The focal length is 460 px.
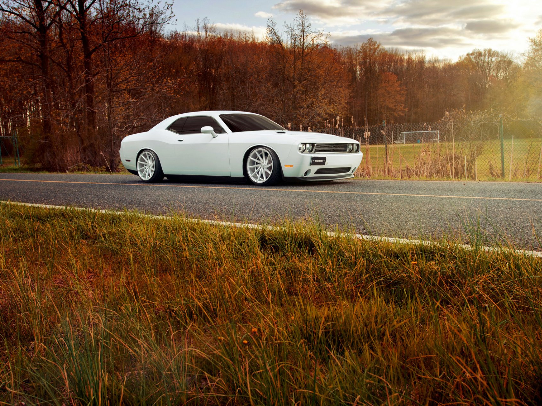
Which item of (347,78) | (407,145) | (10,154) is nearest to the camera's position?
(407,145)

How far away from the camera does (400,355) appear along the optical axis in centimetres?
169

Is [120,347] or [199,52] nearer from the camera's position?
[120,347]

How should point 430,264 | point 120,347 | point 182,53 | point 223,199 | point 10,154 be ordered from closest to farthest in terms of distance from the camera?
point 120,347 → point 430,264 → point 223,199 → point 10,154 → point 182,53

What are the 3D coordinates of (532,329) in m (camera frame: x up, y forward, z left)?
(-0.51, 1.83, -1.06)

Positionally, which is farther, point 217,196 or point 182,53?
point 182,53

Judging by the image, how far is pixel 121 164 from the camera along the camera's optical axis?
69.0 ft

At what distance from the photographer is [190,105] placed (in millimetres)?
46049

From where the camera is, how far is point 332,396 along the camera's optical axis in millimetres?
1391

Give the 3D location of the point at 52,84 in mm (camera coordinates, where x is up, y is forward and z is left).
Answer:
(5519, 21624, 10220)

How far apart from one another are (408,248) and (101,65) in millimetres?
20969

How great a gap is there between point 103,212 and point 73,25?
18610 millimetres

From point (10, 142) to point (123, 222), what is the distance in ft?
111

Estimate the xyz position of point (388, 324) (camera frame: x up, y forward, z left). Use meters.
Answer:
(-0.51, 1.90, -0.49)

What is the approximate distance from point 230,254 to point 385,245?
1060 millimetres

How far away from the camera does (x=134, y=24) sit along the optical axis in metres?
20.4

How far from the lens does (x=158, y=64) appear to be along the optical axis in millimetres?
31236

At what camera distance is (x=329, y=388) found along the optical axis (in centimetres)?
140

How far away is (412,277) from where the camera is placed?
2.55m

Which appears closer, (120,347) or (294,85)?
(120,347)

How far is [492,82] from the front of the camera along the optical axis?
6927cm

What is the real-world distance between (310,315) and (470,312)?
0.73 meters

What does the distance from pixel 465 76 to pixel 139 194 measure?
76.7 m
